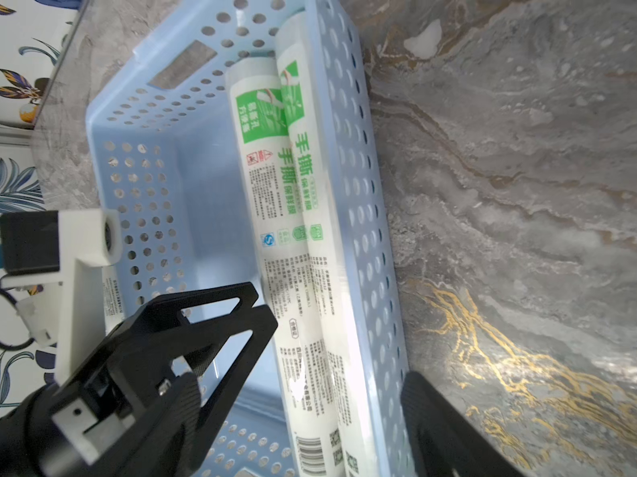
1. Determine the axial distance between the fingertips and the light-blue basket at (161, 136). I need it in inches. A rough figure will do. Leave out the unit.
10
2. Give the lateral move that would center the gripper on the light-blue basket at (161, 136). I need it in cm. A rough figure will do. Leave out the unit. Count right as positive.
-16
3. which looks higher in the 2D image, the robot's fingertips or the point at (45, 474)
the robot's fingertips
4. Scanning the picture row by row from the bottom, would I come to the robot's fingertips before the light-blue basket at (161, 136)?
yes
